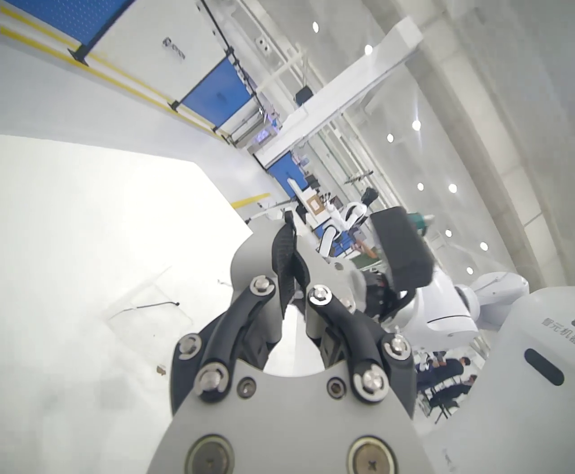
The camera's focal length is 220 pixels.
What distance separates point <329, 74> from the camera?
~448.8 centimetres.

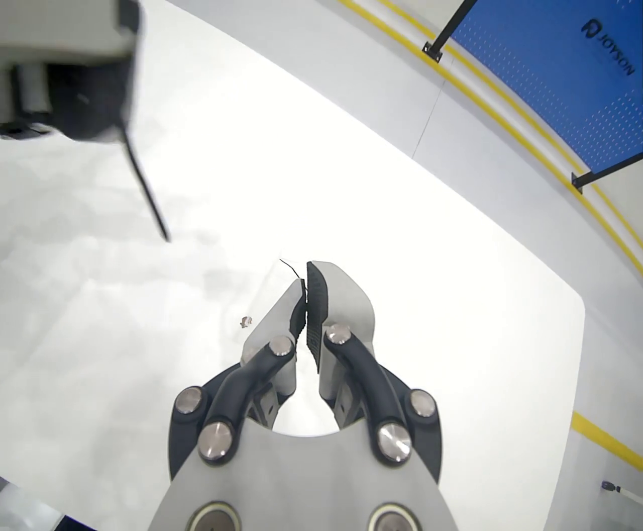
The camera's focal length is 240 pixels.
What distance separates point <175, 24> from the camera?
~33.1 centimetres.

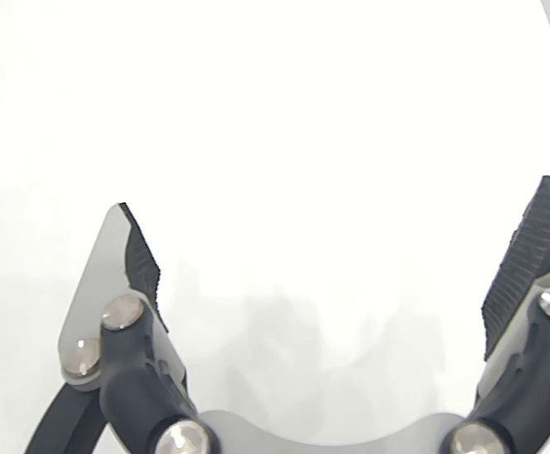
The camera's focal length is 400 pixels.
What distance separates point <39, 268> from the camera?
~20.8 centimetres.

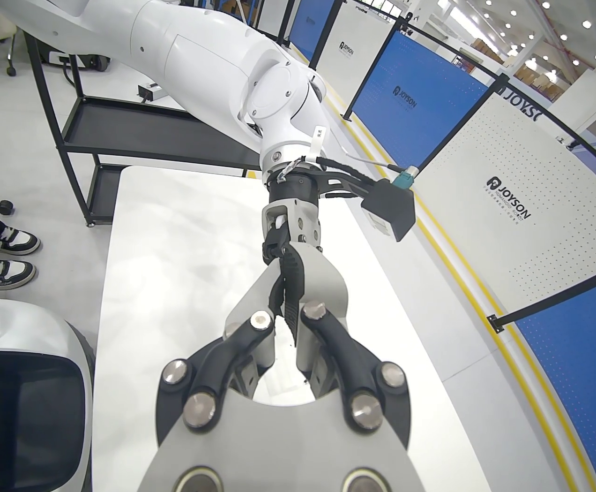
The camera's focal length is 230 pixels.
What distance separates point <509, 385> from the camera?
~128.2 centimetres.

